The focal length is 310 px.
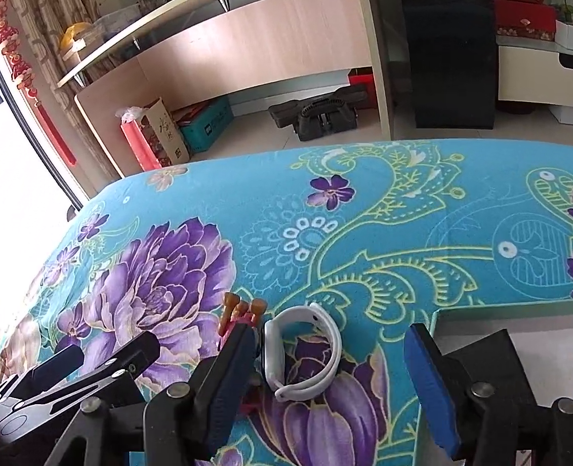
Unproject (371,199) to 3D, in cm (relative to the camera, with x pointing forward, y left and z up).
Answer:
(25.3, -7.1, 2.9)

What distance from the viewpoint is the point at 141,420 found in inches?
2.72

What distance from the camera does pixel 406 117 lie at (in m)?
1.156

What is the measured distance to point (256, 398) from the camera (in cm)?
17.6

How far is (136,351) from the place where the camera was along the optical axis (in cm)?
15.5

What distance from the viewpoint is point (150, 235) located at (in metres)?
0.336

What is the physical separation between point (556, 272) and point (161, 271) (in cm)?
33.7

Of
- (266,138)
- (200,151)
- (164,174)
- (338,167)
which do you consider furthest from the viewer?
(200,151)

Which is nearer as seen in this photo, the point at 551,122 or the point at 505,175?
the point at 505,175

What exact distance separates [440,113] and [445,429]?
1205 millimetres

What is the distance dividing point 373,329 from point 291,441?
8.7 cm

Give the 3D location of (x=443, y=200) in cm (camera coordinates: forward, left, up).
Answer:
(22.6, -12.6, 2.7)

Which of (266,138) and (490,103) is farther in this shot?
(266,138)

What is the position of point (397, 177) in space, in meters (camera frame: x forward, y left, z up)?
(0.261, -0.097, 0.050)

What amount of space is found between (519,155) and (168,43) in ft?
5.146

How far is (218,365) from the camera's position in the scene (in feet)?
0.297

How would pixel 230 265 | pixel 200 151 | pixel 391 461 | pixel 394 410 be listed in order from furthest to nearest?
1. pixel 200 151
2. pixel 230 265
3. pixel 394 410
4. pixel 391 461

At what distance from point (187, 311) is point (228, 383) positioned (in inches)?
6.75

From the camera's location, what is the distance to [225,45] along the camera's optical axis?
3.994ft

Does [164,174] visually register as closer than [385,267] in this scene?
No

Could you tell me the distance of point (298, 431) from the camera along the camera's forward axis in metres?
0.154

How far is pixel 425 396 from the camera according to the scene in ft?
0.266

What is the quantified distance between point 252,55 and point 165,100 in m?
0.582
